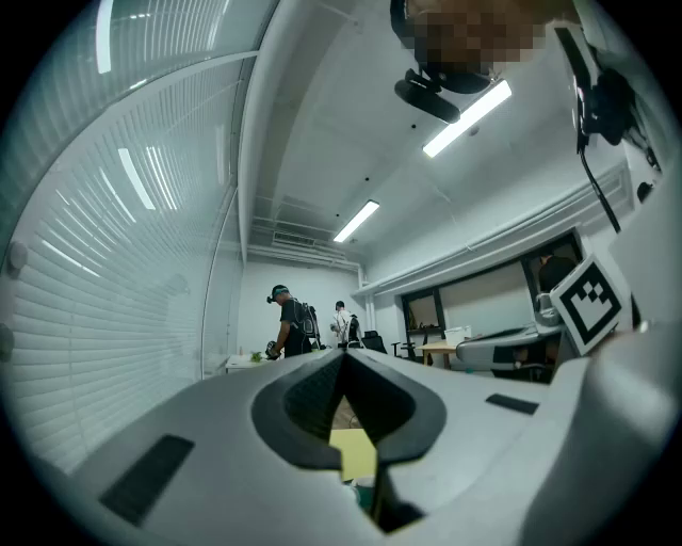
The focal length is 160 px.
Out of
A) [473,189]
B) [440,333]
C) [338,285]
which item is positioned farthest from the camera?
[338,285]

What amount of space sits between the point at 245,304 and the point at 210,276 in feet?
7.506

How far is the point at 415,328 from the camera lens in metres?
3.352

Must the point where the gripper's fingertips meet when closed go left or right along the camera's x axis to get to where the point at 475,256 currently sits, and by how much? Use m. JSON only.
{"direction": "right", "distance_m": 2.078}

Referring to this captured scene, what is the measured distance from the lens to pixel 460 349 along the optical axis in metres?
0.166

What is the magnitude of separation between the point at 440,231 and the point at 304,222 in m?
2.918

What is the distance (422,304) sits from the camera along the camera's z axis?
332.5cm

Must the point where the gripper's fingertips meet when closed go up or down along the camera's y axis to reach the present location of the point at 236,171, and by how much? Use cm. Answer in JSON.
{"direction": "up", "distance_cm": 92.7}

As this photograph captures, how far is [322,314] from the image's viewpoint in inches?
148.45

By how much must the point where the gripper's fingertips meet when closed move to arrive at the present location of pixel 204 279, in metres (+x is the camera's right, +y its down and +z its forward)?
(-0.917, 0.002, 0.765)

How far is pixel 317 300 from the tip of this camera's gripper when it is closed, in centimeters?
381.2

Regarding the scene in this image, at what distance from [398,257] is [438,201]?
152.1 cm

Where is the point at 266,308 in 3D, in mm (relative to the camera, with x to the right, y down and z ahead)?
(-1558, 779, 3146)

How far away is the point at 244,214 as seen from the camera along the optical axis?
1.964m

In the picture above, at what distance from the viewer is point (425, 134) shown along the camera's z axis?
1715mm

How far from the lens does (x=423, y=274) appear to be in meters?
2.928

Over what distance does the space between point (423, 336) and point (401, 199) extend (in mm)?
2902

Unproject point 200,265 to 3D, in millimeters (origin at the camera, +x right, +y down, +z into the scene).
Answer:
(-857, -40, 798)

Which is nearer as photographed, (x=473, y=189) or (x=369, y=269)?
(x=473, y=189)

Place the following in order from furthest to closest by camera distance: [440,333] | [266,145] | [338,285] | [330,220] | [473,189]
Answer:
[338,285] > [330,220] > [440,333] > [473,189] > [266,145]

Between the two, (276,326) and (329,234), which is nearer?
(276,326)

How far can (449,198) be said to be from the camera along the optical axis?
8.539 feet

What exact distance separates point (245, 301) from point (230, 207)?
2.277 metres

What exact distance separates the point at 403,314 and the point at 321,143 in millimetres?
3785

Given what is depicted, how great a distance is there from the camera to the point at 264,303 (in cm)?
316.4

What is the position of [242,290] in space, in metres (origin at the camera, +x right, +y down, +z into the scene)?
(-2.037, 0.392, 2.999)

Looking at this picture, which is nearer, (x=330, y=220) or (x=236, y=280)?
(x=236, y=280)
